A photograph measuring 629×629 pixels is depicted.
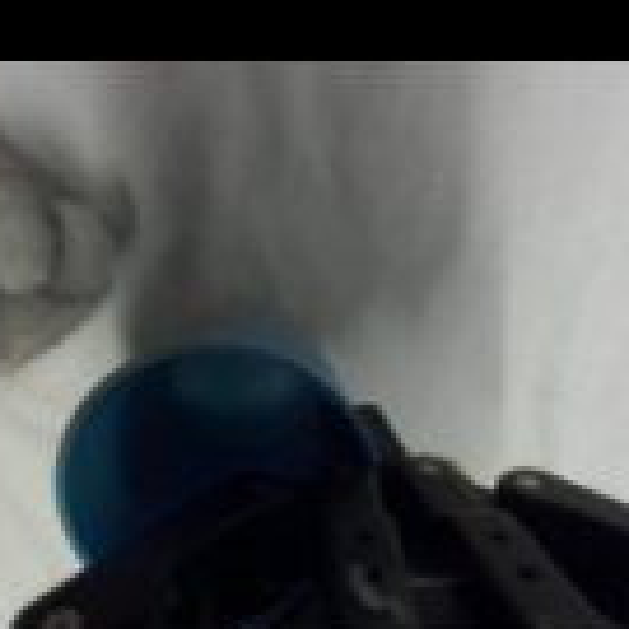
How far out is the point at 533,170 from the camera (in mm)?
219

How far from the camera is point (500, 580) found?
7.9 centimetres

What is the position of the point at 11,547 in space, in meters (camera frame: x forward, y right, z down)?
(0.208, -0.121, 0.093)

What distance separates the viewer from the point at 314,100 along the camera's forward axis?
0.202 metres

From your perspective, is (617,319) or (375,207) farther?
(617,319)

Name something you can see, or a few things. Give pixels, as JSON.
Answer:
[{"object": "black linkage", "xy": [412, 566]}]

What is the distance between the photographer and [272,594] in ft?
0.355

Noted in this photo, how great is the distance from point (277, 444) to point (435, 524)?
10.0 centimetres

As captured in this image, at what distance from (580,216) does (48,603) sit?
217 mm

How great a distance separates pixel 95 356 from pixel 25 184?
0.075m

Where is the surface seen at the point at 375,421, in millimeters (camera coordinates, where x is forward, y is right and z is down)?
(141, 15, 27)

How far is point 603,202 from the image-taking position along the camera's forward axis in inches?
8.90

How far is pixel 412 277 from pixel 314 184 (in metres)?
0.050

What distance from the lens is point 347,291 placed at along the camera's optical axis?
8.44 inches

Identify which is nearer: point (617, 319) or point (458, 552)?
point (458, 552)

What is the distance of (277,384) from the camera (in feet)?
0.634

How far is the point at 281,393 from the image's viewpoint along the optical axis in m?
0.194

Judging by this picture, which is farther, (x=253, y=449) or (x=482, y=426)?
(x=482, y=426)
